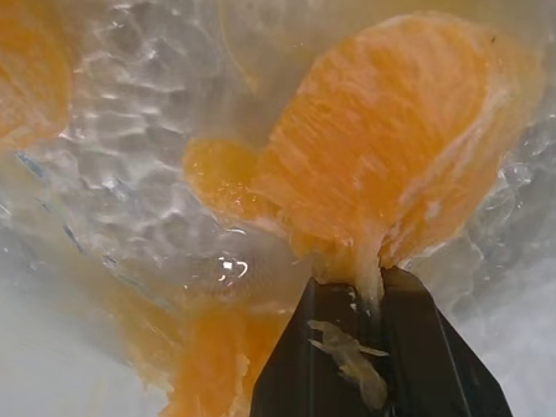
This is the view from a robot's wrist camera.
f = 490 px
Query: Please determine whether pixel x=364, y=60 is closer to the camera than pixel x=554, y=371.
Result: yes
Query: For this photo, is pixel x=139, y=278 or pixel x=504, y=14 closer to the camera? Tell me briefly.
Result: Pixel x=504, y=14 is closer to the camera.
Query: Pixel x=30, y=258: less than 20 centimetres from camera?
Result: yes
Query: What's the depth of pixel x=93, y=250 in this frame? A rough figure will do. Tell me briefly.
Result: Depth: 11 centimetres.
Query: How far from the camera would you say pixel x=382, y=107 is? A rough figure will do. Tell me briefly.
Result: Looks like 7 centimetres.
